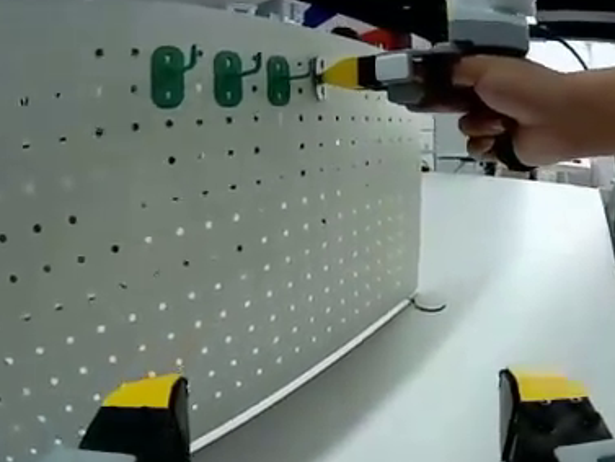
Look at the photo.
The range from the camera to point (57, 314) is 180mm.
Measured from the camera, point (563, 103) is 169mm away.
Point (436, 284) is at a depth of 581mm.
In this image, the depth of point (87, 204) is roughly 189mm.
